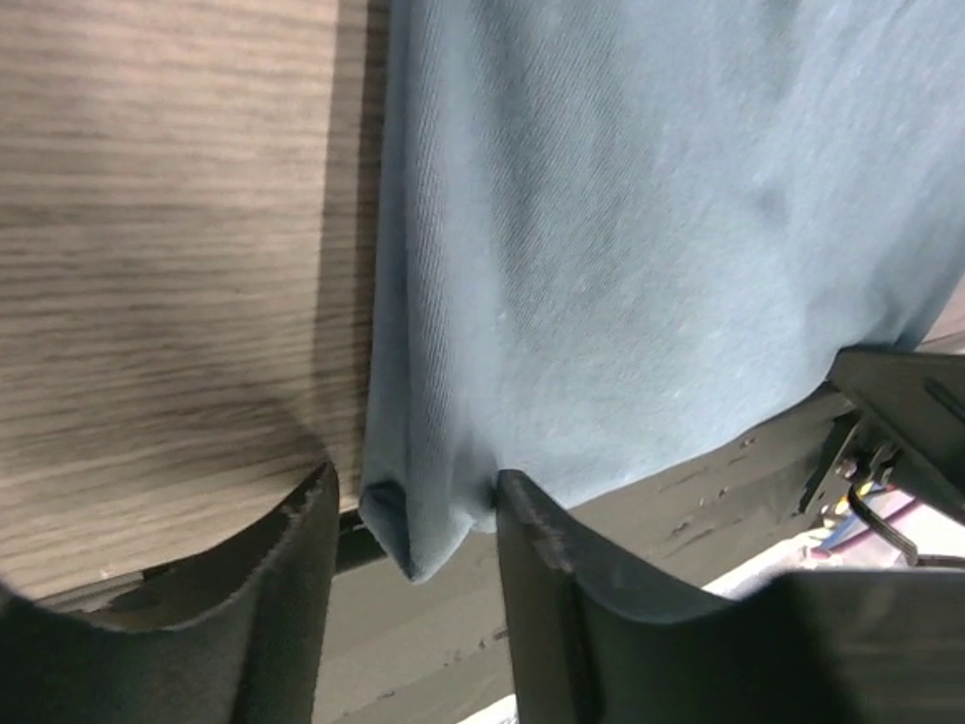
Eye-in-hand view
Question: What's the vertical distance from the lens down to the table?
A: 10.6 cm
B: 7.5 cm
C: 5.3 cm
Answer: A

